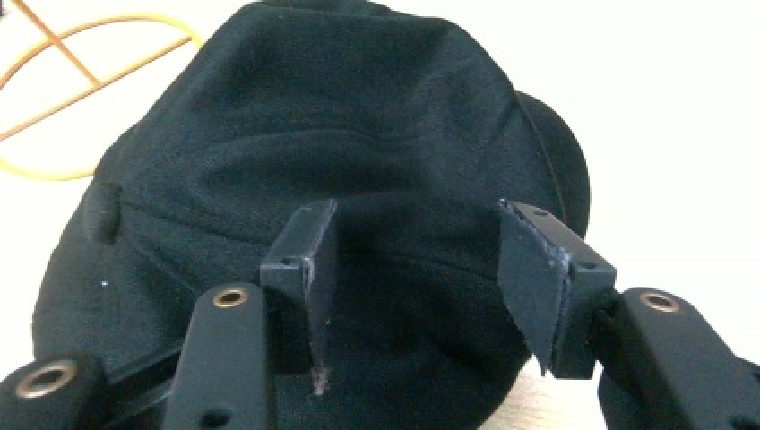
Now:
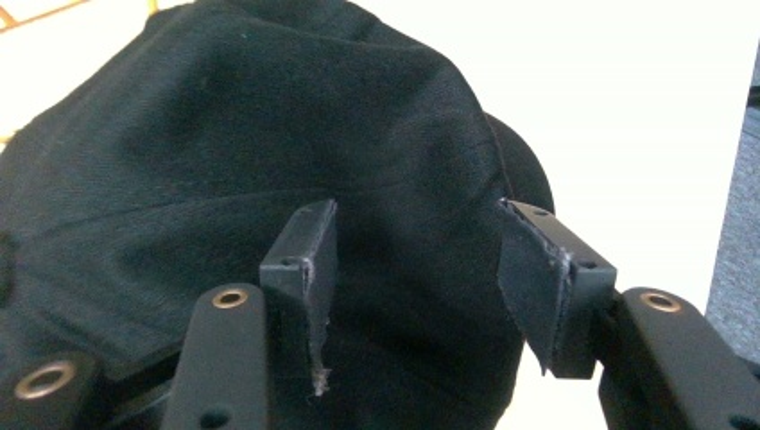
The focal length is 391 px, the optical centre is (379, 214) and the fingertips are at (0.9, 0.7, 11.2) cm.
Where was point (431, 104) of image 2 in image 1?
[444, 61]
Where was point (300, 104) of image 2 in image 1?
[331, 69]
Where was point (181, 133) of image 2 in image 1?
[239, 93]
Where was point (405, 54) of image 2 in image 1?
[416, 21]
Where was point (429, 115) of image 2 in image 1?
[443, 71]
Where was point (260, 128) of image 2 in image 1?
[300, 90]
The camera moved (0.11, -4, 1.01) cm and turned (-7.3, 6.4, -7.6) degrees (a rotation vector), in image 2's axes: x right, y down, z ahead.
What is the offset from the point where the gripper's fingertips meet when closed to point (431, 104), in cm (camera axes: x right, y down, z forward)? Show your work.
Match in image 1: (444, 61)
Lens distortion: small
With the camera's turn undone = (444, 61) rotated by (7.3, -6.4, 7.6) degrees = (426, 11)
Disparity in y = 11 - 104 = -93 px
Pixels from centre = 11 - 214 = -203 px
Depth = (focal length × move down - pixels from centre × move ahead) / disparity = (391 × (-4) - (-203) × 1.01) / (-93) = (-1564 - (-205.03)) / (-93) = -1358.97 / (-93) = 14.6 cm
Right of the camera = (x - centre x) × depth / focal length = (431 - 379) × 14.6 / 391 = 1.9 cm
Down from the camera = (y - centre y) × depth / focal length = (104 - 214) × 14.6 / 391 = -4.1 cm
From the fingertips = (right, down, depth) - fingertips = (1.9, -4.1, 14.6) - (0.9, 0.7, 11.2) = (1.0, -4.8, 3.4) cm
Between the fingers? no
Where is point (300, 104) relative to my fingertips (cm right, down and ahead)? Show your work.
Match in image 1: (331, 69)
Lens distortion: small
With the camera's turn undone = (331, 69) rotated by (7.3, -6.4, 7.6) degrees = (306, -3)
Disparity in y = -3 - 104 = -107 px
Pixels from centre = -3 - 214 = -217 px
Depth = (focal length × move down - pixels from centre × move ahead) / disparity = (391 × (-4) - (-217) × 1.01) / (-107) = (-1564 - (-219.17)) / (-107) = -1344.83 / (-107) = 12.6 cm
Right of the camera = (x - centre x) × depth / focal length = (300 - 379) × 12.6 / 391 = -2.5 cm
Down from the camera = (y - centre y) × depth / focal length = (104 - 214) × 12.6 / 391 = -3.5 cm
From the fingertips = (right, down, depth) - fingertips = (-2.5, -3.5, 12.6) - (0.9, 0.7, 11.2) = (-3.4, -4.2, 1.4) cm
Between the fingers? no
